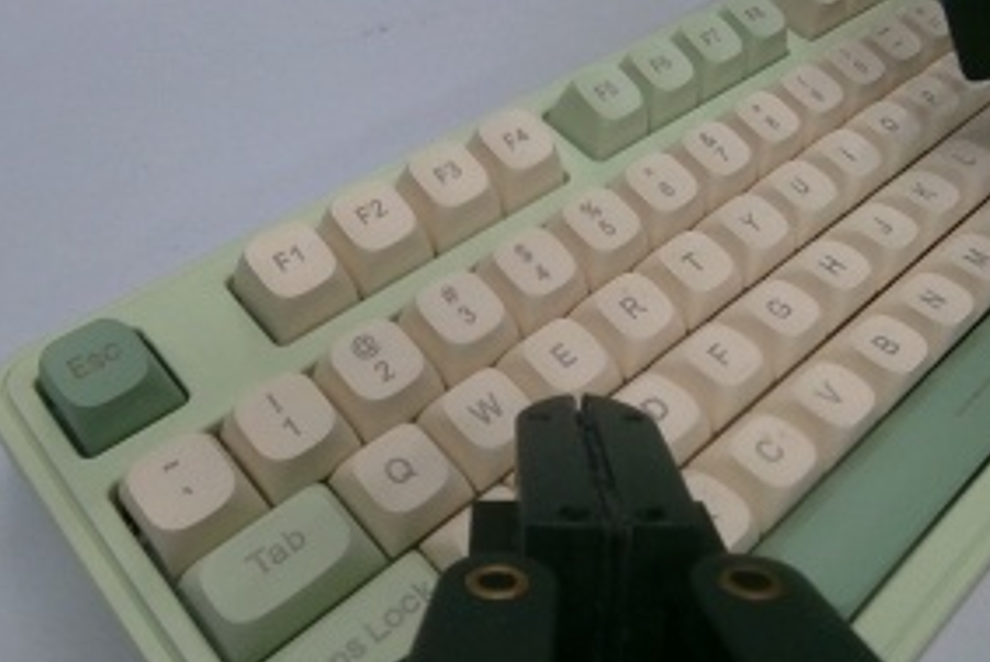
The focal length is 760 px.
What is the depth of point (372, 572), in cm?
12.2
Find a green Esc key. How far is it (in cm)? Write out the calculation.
Position in the image: (106, 387)
Edge pixels: (74, 329), (135, 431)
Size in the image = sqrt((135 - 74)^2 + (431 - 329)^2) = 119 px
True size: about 2.0 cm
Distance = focal length * true size / size in the image = 760 * 2.0 / 119 = 12.8 cm
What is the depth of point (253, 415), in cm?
12.5
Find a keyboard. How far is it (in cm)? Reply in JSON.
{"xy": [865, 257], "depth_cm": 16.2}
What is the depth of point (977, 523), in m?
0.136
